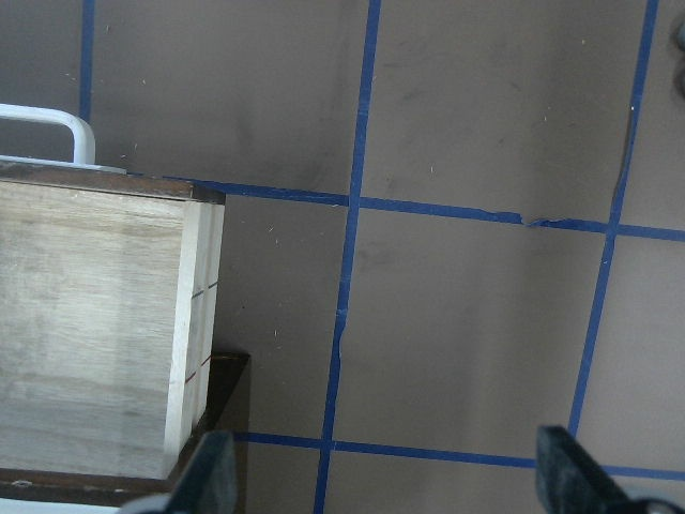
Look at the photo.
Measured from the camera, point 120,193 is 11 inches away.
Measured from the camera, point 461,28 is 17 inches away.
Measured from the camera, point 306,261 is 18 inches away.
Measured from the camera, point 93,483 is 10 inches away.
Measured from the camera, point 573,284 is 18 inches away.
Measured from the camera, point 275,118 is 17 inches away.
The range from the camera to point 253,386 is 19 inches.
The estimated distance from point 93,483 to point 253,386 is 9 inches.
